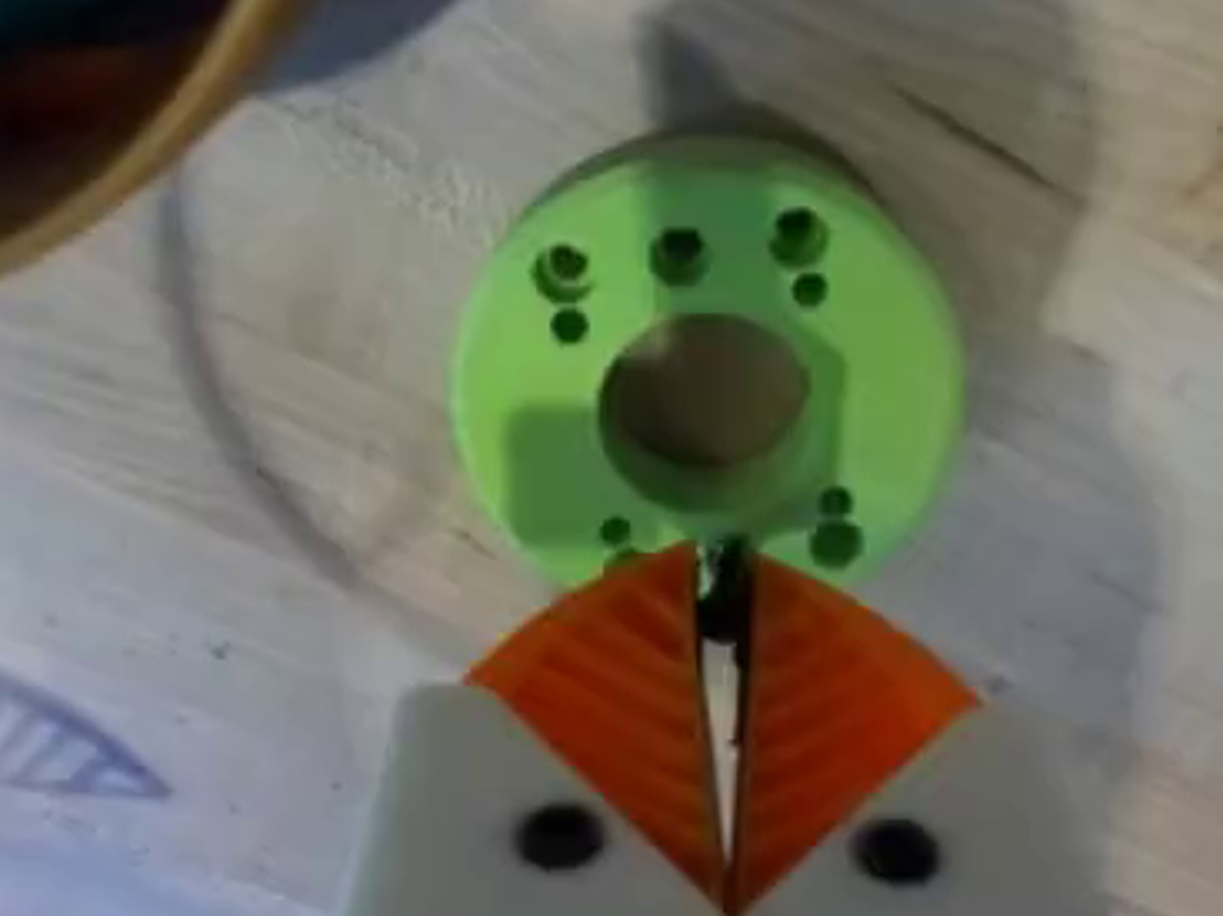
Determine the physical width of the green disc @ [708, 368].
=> 85 mm
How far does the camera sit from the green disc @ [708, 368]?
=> 224 mm
